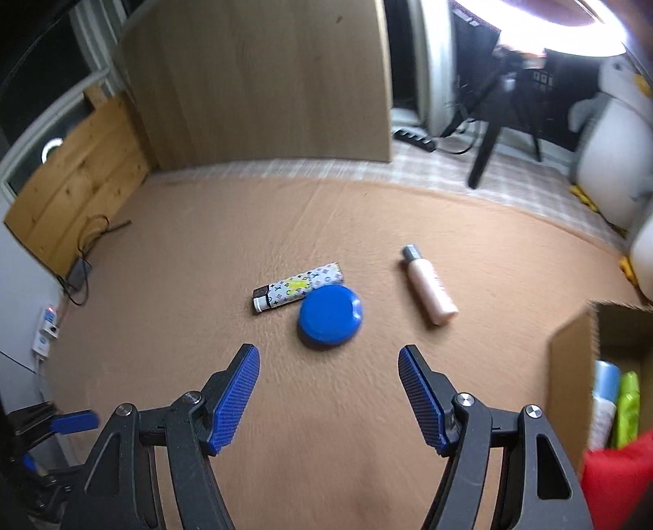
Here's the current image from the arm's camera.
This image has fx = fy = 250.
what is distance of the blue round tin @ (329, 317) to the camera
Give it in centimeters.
Around 19.5 cm.
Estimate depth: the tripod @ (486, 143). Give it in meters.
Around 0.224 m.
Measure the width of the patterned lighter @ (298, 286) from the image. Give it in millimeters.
Around 23 mm.
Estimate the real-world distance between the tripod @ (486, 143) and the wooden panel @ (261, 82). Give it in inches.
Around 12.3 in.
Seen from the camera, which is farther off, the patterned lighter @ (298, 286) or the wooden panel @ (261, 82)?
The wooden panel.
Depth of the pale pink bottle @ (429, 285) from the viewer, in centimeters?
Around 18.7 cm.
